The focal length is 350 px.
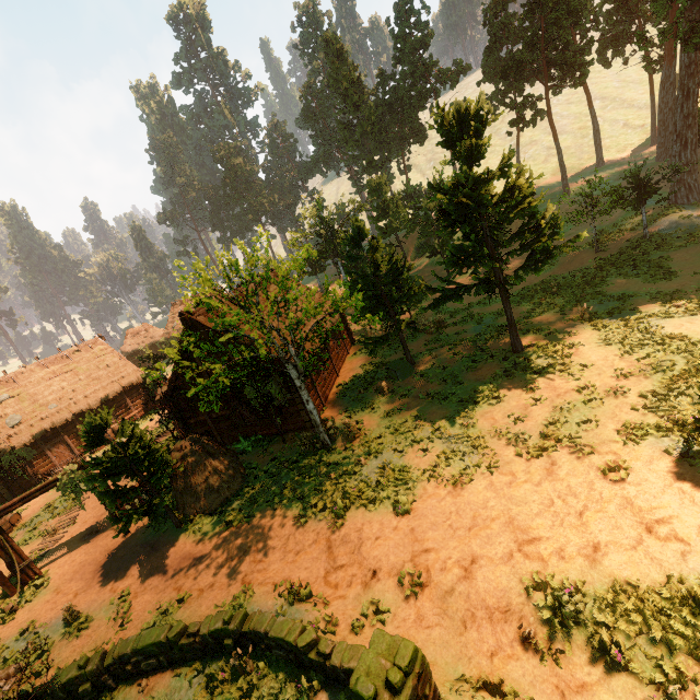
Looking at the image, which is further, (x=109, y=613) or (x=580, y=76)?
(x=580, y=76)

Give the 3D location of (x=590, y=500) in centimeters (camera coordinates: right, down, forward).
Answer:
(675, 423, 984)

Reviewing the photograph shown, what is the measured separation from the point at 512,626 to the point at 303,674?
5047mm

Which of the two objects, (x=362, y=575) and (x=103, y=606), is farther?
(x=103, y=606)

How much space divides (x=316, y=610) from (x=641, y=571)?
820cm

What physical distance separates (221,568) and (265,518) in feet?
7.15

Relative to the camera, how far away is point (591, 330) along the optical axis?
54.7 ft

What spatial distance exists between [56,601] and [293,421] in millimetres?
11677

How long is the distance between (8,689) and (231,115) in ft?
304

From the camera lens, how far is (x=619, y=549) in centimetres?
848

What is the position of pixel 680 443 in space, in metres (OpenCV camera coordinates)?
(9.56, 2.70, 10.12)

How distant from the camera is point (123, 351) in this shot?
2174 inches

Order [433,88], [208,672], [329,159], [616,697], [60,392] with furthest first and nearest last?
[329,159]
[433,88]
[60,392]
[208,672]
[616,697]

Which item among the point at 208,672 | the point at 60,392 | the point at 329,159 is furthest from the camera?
the point at 329,159

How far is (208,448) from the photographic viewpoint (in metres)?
16.2

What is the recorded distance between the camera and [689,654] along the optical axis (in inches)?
256

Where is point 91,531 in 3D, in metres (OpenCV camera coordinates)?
(-12.99, 9.09, 17.58)

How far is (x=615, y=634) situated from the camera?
7242 millimetres

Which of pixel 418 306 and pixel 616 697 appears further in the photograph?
pixel 418 306

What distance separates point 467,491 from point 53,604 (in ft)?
53.9

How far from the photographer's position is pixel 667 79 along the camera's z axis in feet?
110

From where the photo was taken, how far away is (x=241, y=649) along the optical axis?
377 inches

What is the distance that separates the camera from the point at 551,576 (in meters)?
8.53
